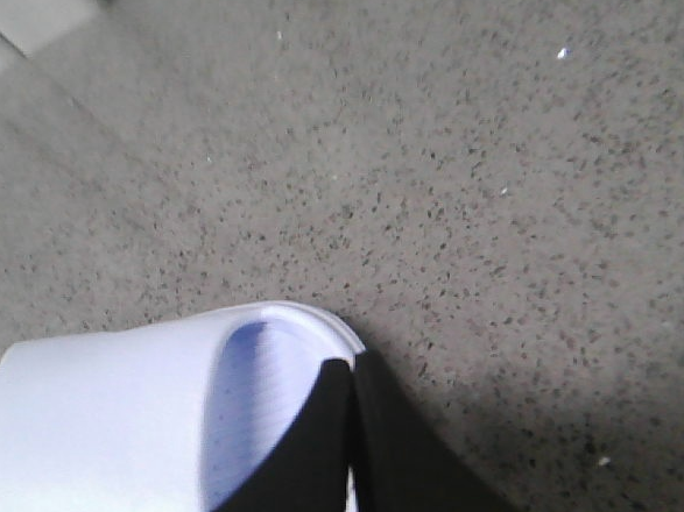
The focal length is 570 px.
the spot at pixel (184, 477) z-depth - 158 millimeters
spatial distance the spot at pixel (508, 268) to the spot at pixel (44, 382) - 156 millimeters
the spot at pixel (508, 268) distance from viewpoint - 192 millimeters
farther object (the spot at pixel (280, 311) | the spot at pixel (32, 34)) - the spot at pixel (32, 34)
est. distance the spot at pixel (411, 51) to the spot at pixel (280, 311) - 155 millimeters
the spot at pixel (505, 115) z distance from camera - 229 millimeters
the spot at pixel (411, 51) range from camera - 278 millimeters
